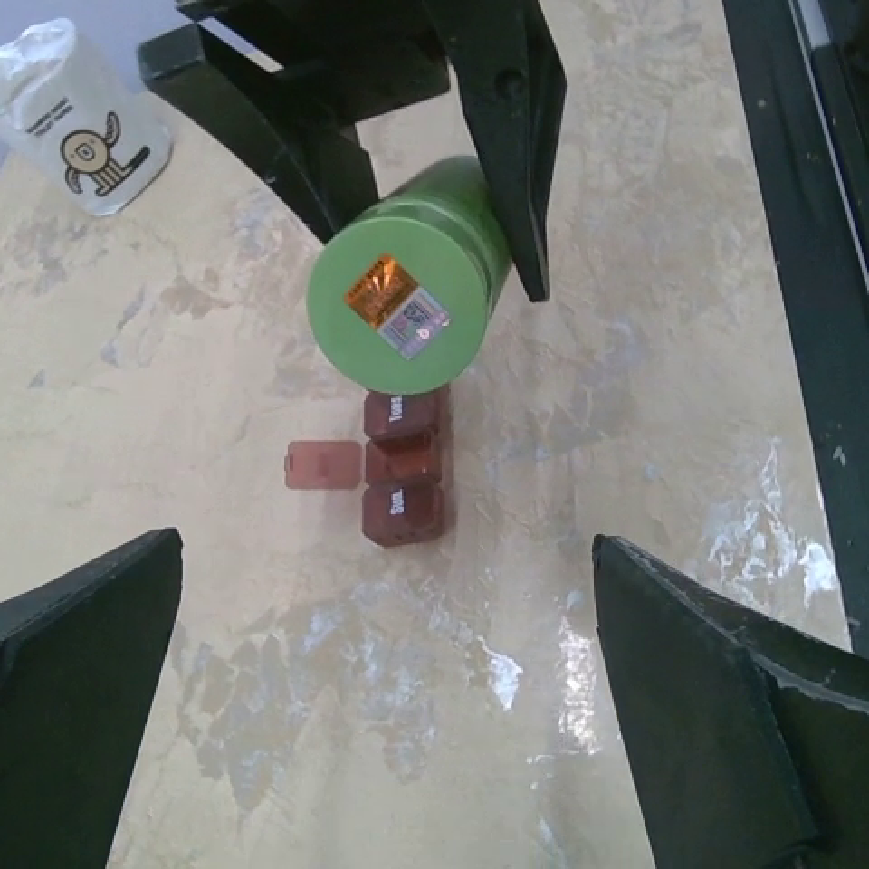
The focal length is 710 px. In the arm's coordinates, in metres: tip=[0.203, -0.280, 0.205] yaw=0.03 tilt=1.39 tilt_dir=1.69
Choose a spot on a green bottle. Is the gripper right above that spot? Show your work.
Green bottle: pixel (406, 285)
Spot straight below the gripper: (587, 703)
Gap right in the image ≈ 0.004 m
Gap up in the image ≈ 0.074 m
Image right, in the arm's axes = (cos(yaw), sin(yaw)) = (cos(0.03), sin(0.03)) = (1.000, 0.030)
Image up, in the arm's axes = (-sin(yaw), cos(yaw)) = (-0.030, 1.000)
Move = gap right * image right + gap up * image up = 0.004 * (1.000, 0.030) + 0.074 * (-0.030, 1.000) = (0.002, 0.074) m
Goal = tip + move = (0.203, -0.280) + (0.002, 0.074) = (0.205, -0.206) m
Length of the move = sqrt(0.002^2 + 0.074^2) = 0.074 m
Lined up (within 0.02 m)? 0.074 >= 0.02, so no
